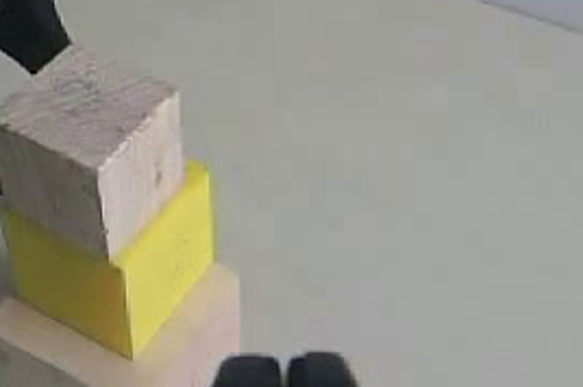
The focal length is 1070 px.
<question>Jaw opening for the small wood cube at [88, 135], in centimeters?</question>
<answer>7.2 centimeters.</answer>
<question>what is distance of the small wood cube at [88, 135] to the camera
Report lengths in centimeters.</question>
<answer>37.1 centimeters.</answer>
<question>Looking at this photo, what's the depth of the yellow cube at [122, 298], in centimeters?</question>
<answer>40.7 centimeters.</answer>
